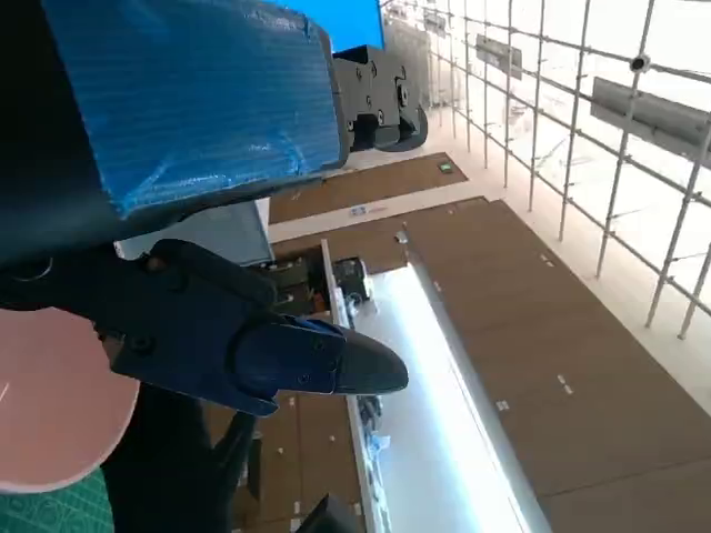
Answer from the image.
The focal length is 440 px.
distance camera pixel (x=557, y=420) 197 cm
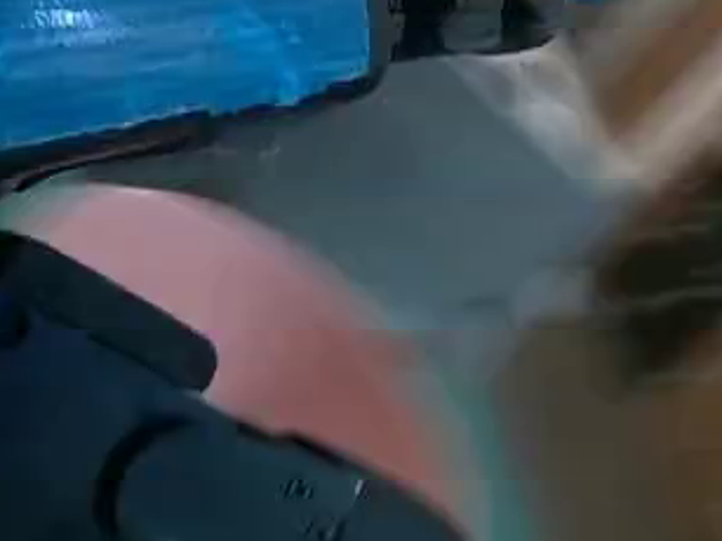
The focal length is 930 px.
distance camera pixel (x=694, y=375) 250 cm
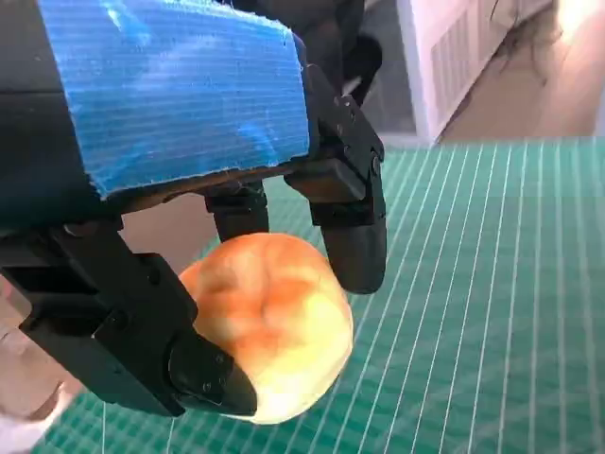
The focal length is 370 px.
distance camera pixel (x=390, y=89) 154 cm
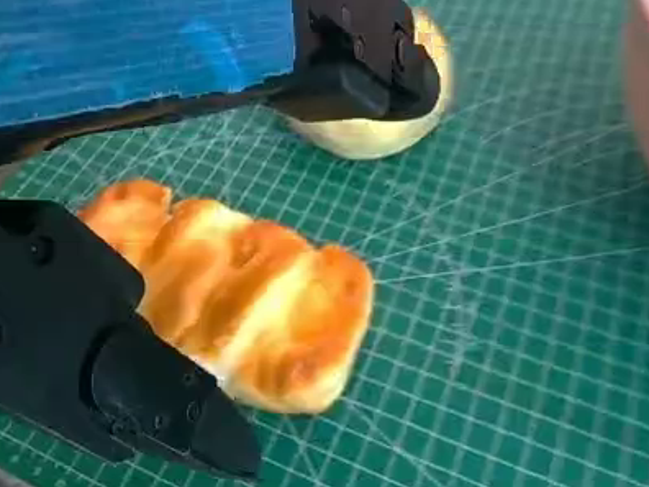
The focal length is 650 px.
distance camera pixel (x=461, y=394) 23 cm
